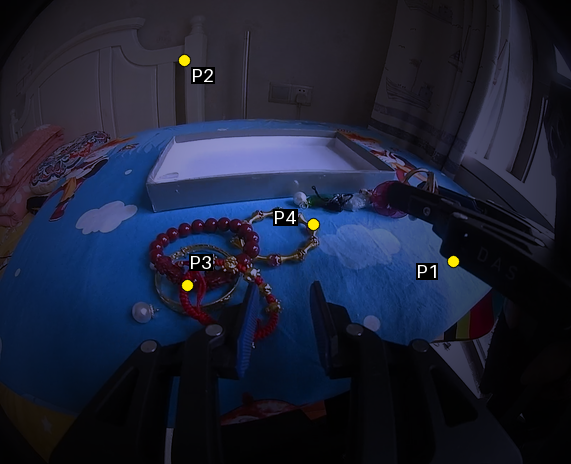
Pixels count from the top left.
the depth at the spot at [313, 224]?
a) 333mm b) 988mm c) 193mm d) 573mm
c
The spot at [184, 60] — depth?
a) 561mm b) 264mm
a
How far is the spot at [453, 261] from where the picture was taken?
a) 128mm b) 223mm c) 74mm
c
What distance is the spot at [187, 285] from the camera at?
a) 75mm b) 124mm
b
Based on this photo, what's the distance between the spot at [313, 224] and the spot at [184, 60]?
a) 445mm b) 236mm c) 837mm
c
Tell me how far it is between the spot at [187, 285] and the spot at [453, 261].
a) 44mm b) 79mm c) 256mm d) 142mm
d
